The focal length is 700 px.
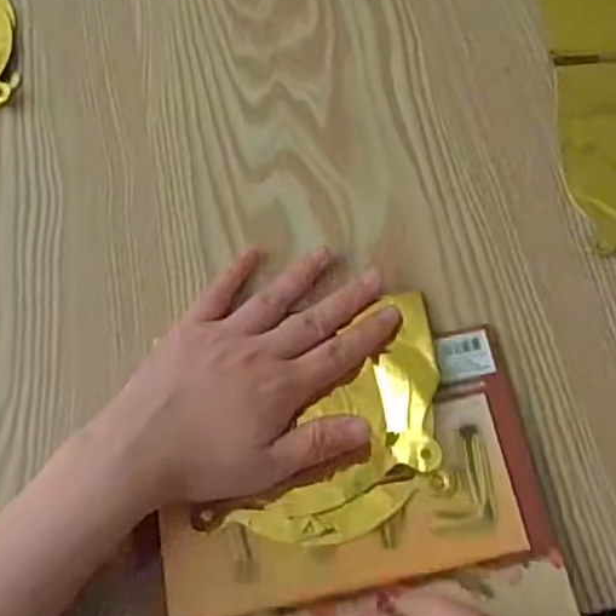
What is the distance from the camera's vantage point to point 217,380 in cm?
33.2

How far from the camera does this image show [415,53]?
42.4 centimetres

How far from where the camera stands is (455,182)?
39.6 cm

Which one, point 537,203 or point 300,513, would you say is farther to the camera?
point 537,203

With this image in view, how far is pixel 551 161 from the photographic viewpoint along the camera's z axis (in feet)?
1.298

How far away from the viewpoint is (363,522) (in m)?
0.340

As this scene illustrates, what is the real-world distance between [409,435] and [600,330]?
0.117 m

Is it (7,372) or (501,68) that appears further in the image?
(501,68)

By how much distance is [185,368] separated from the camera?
33.4cm

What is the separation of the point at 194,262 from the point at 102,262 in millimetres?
51

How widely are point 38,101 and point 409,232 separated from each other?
0.777 ft

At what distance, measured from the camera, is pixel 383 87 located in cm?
41.7

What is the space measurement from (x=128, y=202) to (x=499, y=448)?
9.48 inches

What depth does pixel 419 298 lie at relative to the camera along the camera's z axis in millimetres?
372

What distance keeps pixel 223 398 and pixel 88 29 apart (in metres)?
0.262

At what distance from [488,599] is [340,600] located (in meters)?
0.066

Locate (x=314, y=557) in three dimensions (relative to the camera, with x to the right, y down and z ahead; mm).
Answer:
(3, 115, 337)

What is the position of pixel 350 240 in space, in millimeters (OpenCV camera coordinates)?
(24, -39, 389)

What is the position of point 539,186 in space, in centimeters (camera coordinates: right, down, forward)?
(13.2, -6.9, 39.2)

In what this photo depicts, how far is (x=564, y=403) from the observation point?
356 mm

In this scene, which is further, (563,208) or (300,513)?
(563,208)
